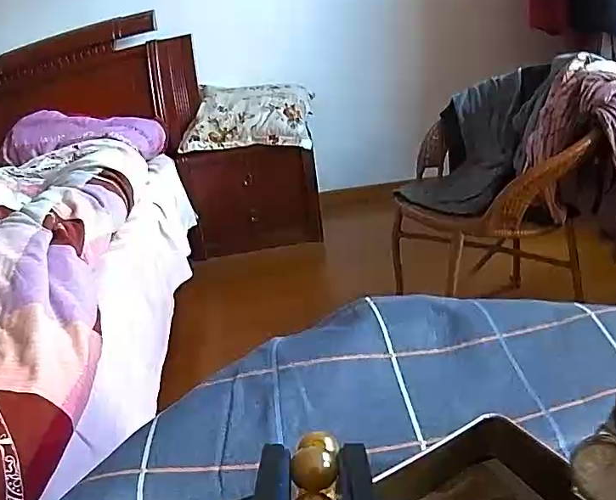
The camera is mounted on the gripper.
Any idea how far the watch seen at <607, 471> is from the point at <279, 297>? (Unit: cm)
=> 165.6 centimetres
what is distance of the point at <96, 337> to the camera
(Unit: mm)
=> 750 millimetres
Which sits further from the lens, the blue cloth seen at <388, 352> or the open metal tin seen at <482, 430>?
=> the blue cloth
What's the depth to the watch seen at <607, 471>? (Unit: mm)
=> 148 millimetres
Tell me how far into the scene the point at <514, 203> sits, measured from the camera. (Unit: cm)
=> 102.7 centimetres
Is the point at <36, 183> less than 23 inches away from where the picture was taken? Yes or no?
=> no
